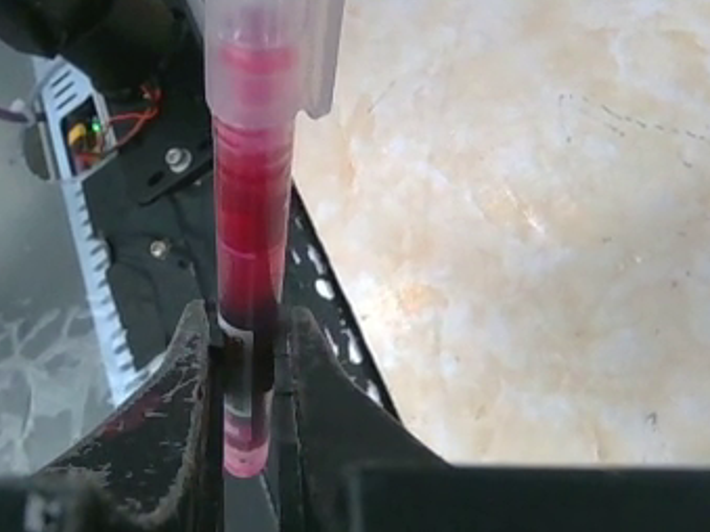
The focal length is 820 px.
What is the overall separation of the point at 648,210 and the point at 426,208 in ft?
0.305

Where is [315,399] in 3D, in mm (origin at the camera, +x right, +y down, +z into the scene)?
(-5, 16, 103)

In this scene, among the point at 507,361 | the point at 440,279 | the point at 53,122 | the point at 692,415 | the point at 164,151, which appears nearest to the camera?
the point at 692,415

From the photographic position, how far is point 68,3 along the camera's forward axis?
37.8 cm

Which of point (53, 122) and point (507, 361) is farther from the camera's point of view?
point (53, 122)

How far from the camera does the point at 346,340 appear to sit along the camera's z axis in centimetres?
36.7

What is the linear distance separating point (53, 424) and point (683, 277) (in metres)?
0.305

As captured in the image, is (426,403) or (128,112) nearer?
(426,403)

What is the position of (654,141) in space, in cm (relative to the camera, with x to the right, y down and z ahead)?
(11.9, -5.0, 33.7)

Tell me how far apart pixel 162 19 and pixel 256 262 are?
1.227ft

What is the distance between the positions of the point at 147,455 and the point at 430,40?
34.6 centimetres

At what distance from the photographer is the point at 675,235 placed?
0.322m

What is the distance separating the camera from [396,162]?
1.267 ft

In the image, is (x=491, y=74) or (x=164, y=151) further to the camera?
(x=164, y=151)

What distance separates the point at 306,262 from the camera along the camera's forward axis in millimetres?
389

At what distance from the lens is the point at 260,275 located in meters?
0.119

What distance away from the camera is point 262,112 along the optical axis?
96mm

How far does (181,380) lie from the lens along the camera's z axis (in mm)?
107

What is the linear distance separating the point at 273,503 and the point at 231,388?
0.745 feet

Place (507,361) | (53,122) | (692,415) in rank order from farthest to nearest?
(53,122)
(507,361)
(692,415)

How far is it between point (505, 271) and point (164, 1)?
0.887 ft

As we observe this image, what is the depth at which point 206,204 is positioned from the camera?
42.7 cm

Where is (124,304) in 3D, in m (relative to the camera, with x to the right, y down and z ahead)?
(-0.120, 0.020, 0.422)
